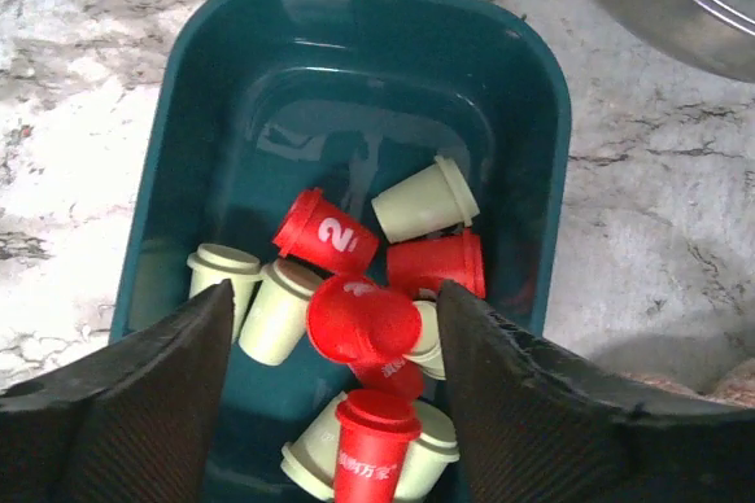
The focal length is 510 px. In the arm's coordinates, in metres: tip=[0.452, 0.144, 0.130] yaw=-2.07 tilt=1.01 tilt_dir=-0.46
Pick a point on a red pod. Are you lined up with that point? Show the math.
Red pod: pixel (318, 232)
Spot straight below the gripper: (335, 299)
Gap right in the image ≈ -0.010 m
Gap up in the image ≈ 0.030 m
Image right, in the arm's axes = (cos(yaw), sin(yaw)) = (cos(-2.07), sin(-2.07)) = (-0.479, -0.878)
Image up, in the arm's axes = (-sin(yaw), cos(yaw)) = (0.878, -0.479)
Move = gap right × image right + gap up × image up = -0.010 × (-0.479, -0.878) + 0.030 × (0.878, -0.479) = (0.031, -0.006) m
Target = tip + move = (0.452, 0.144) + (0.031, -0.006) = (0.483, 0.138) m
Length of the move = √(0.031² + (-0.006)²) = 0.032 m
Lined up (within 0.02 m)? 0.032 ≥ 0.02, so no
